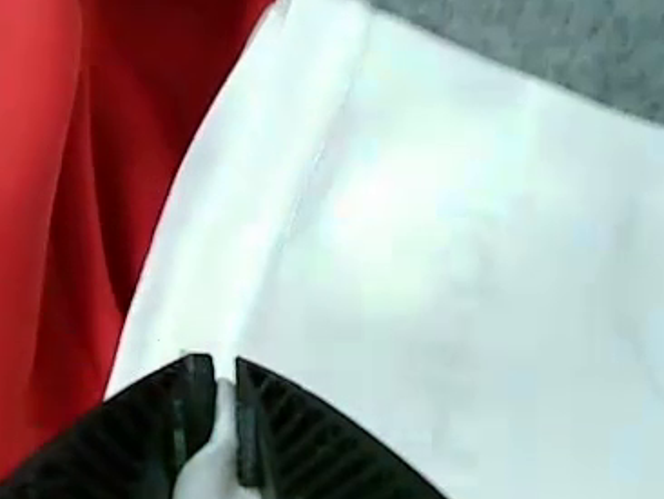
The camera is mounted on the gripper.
Question: Between the spot at (592, 75) and the spot at (452, 403), which is nearer the lens? Reply in plain English.
Answer: The spot at (452, 403).

Question: Depth reading at the white shirt at (512, 291)? Reply in plain English.
Answer: Estimated at 7.6 in.

Question: Of the spot at (20, 483) and the spot at (554, 193), which lies nearer to the camera? Reply in plain English.
Answer: The spot at (20, 483) is closer to the camera.

Question: What distance is the spot at (381, 302) from the camera at? Reply in plain English.
Answer: 7.1 in or so.

